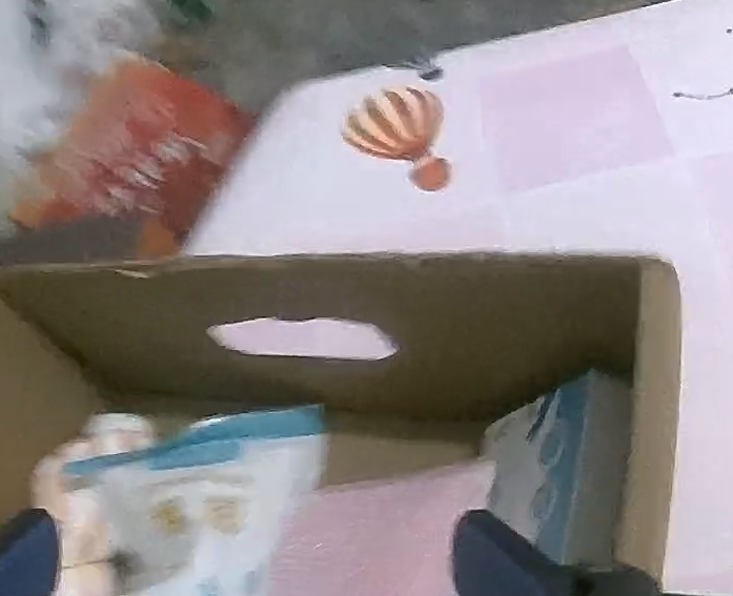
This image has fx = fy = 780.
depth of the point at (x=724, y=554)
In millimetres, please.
About 283 millimetres.

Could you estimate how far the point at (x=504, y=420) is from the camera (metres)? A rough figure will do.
About 0.30 metres.

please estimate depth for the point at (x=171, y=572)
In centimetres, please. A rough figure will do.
About 30 centimetres.

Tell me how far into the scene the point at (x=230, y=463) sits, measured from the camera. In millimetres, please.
About 325 millimetres.

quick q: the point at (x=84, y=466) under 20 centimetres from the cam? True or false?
False.

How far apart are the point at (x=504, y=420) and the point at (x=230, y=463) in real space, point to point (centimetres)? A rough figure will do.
About 12 centimetres.

